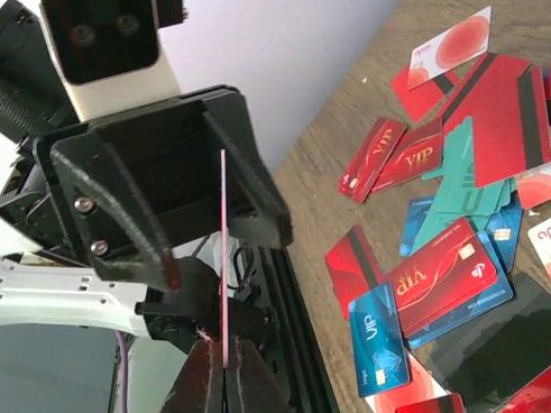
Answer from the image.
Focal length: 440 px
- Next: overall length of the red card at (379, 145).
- 9.2cm.
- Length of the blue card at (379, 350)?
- 8.5cm.
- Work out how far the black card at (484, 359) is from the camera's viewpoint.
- 27.9cm.
